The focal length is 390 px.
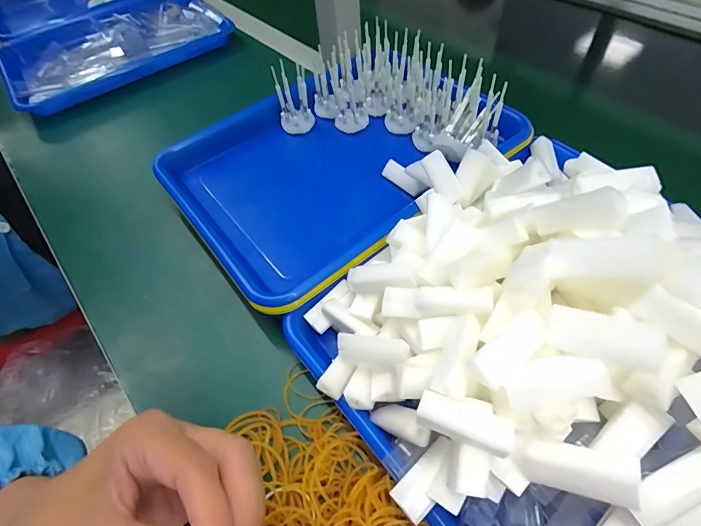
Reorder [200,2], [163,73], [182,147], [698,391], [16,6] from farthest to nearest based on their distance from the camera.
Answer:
[16,6]
[200,2]
[163,73]
[182,147]
[698,391]

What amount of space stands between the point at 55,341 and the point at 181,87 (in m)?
0.847

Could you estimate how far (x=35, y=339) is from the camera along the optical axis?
1047 millimetres

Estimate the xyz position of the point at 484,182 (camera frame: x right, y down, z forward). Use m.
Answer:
(0.112, -0.067, 0.328)

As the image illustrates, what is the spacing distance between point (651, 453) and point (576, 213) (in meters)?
0.123

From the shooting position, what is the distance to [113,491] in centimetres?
17.4

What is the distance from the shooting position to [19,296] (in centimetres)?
86.7

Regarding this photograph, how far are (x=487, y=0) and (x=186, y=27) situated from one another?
2.015 metres

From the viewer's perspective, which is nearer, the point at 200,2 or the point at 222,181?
the point at 222,181

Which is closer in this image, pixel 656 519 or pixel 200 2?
pixel 656 519

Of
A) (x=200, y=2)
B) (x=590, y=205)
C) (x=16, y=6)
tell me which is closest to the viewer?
(x=590, y=205)

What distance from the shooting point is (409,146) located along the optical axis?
43.5 cm

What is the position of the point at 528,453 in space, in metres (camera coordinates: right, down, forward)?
(0.087, 0.093, 0.192)

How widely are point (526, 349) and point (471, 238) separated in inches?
3.12

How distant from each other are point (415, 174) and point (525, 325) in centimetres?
20.7

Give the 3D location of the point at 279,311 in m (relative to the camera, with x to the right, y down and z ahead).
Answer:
(-0.055, 0.037, 0.305)

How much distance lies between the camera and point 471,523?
234 mm

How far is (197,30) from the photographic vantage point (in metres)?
0.627

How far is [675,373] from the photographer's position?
17.5cm

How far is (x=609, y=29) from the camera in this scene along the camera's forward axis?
43.92 inches

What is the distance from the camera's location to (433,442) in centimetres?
23.6

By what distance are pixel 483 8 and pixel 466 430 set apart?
248.5cm

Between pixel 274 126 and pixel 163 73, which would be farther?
pixel 163 73
